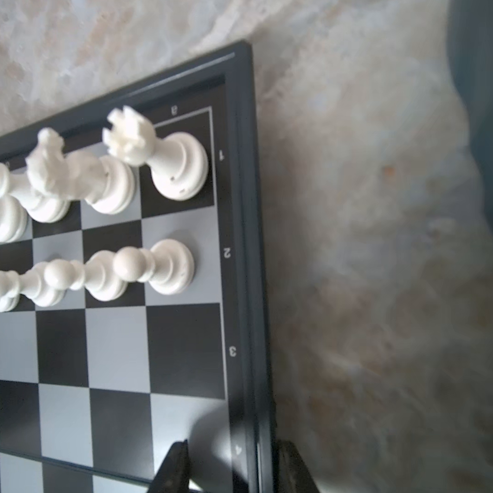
Question: Which way, right or left, should you tell someone standing in front of the camera and facing it to turn so the pawn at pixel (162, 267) is straight ahead?
a: right
b: left
Answer: a

Question: Would the pawn be cut away before the middle if you cropped the photo bit by bit from its right side?
a: no
b: yes
Answer: a

